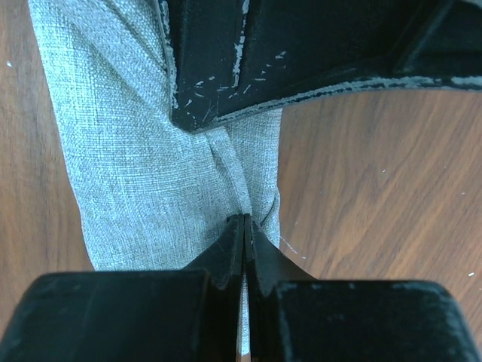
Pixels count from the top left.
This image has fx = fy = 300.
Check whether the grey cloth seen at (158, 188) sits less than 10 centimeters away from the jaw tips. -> yes
